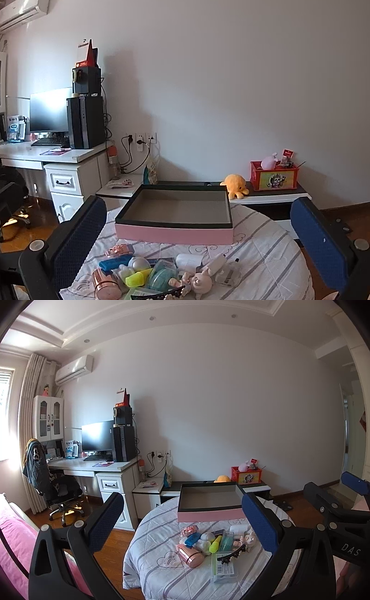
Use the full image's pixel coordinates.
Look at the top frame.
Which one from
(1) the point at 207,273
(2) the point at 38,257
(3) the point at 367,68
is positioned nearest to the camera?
(2) the point at 38,257

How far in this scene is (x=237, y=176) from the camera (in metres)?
1.439

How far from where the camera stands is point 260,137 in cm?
163.3

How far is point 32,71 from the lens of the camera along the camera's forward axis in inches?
69.32

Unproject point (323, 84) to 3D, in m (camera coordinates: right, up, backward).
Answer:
(1.129, 0.522, -1.490)

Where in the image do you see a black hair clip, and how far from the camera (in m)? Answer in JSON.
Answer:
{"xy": [157, 297], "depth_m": 0.287}

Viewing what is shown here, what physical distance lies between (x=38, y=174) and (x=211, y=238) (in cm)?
226.1

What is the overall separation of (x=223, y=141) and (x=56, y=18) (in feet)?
6.608

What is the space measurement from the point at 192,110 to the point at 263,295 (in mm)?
1459

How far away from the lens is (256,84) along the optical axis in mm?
1562

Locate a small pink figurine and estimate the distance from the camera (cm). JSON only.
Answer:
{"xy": [201, 283], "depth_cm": 32.9}

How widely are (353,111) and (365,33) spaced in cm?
79.2

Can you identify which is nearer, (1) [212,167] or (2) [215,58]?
(2) [215,58]

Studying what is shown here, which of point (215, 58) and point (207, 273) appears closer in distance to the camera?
point (207, 273)

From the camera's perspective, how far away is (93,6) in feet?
5.161

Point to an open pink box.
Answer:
(175, 218)

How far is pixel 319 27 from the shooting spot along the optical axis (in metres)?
1.393

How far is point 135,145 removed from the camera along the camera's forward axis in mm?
1736

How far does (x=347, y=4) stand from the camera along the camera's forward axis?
1285 mm

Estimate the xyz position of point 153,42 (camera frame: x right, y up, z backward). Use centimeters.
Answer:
(-26.0, 84.3, -159.0)
